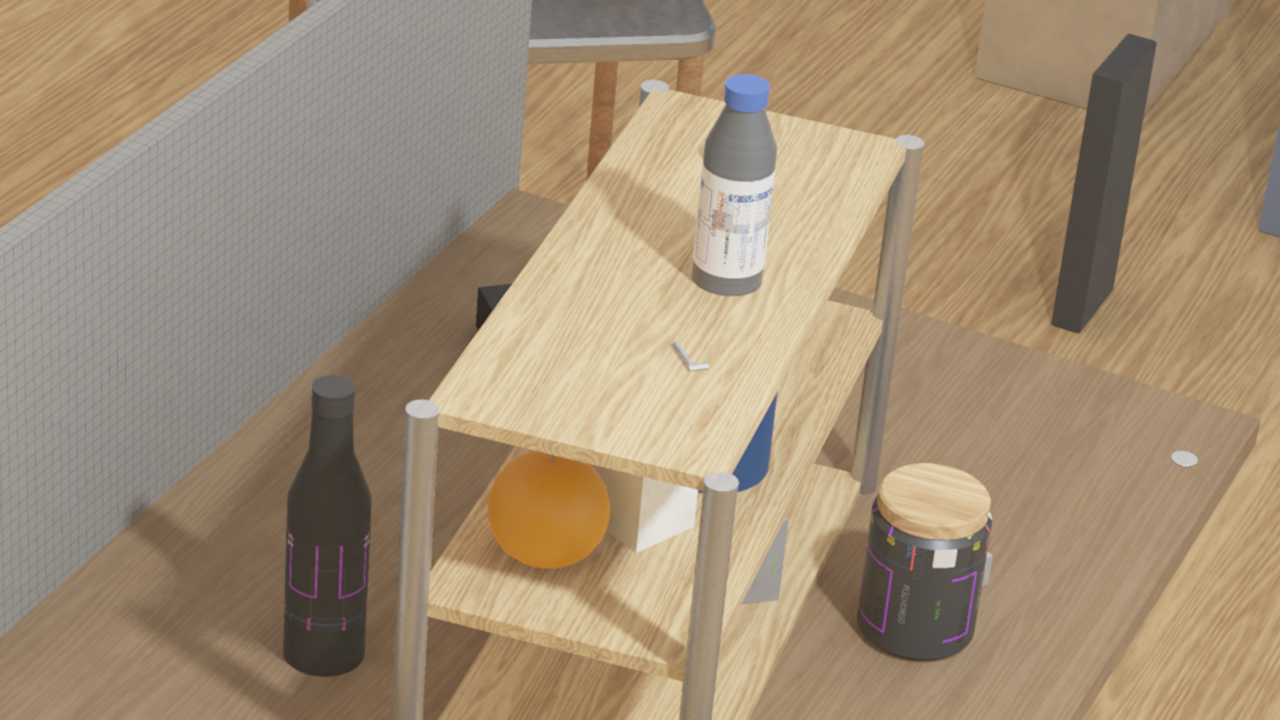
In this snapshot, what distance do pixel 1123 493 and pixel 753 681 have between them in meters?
0.43

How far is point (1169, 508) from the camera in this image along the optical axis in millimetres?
2740

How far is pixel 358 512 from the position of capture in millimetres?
2401

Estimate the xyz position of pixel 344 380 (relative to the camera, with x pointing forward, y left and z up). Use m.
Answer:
(2.376, 0.207, -0.014)

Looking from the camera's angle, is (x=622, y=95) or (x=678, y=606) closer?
(x=678, y=606)

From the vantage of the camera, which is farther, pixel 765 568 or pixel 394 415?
pixel 394 415

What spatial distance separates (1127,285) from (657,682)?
190.8cm

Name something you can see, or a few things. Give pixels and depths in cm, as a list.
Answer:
- bottle [736, 192]: 230.7 cm

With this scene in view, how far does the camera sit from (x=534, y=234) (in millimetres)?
3035

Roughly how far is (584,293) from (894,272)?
0.36 metres

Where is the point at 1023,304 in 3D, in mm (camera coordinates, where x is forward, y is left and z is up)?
(4195, -474, 69)

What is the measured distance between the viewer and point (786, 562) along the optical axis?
2.61 meters

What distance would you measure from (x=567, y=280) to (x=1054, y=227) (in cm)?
210.1

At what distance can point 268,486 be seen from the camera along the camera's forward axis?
8.746 ft

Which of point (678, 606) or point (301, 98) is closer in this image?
point (678, 606)

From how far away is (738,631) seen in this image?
2.53 meters

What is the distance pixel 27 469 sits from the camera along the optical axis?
2.44 meters

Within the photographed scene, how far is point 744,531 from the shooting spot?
2377 millimetres
